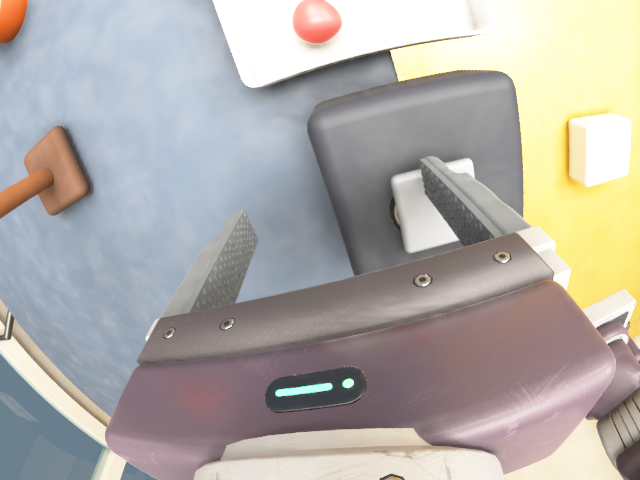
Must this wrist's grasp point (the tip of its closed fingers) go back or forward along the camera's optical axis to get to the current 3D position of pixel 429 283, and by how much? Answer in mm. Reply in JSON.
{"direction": "back", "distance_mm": 119}

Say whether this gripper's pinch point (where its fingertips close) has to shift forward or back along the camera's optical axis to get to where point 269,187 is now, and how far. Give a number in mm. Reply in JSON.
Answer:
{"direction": "forward", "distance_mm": 125}

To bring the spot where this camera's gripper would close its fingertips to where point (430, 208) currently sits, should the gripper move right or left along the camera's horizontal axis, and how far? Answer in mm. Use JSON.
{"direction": "right", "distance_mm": 67}

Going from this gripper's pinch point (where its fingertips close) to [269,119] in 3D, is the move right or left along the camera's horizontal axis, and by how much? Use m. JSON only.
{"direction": "left", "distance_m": 0.057}

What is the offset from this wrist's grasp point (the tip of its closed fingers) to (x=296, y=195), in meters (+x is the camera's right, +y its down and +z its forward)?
(-0.033, -0.022, 0.129)

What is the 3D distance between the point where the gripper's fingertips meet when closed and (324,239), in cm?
15.6

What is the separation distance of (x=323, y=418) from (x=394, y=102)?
0.607ft

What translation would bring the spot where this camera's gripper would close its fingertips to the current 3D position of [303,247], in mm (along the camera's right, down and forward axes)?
(-28, 32, 160)

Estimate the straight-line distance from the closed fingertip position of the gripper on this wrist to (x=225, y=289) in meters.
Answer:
0.085

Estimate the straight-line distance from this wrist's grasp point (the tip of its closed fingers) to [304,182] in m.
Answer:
0.129

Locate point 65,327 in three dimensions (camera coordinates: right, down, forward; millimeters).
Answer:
(-524, 180, 455)

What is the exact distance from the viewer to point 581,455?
1.838 metres

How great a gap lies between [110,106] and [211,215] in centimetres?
17.7

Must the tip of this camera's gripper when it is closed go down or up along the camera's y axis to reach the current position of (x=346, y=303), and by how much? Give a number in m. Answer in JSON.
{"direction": "down", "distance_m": 0.038}

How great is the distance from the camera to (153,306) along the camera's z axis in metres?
0.402

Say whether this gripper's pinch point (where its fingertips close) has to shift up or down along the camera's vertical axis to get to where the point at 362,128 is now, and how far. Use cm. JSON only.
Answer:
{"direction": "up", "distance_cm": 4.8}

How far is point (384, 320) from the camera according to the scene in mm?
61

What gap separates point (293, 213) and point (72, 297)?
438 millimetres

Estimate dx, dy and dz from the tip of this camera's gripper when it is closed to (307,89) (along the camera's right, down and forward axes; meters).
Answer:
(-0.021, -0.116, 0.075)

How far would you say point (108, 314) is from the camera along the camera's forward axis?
42.0 cm
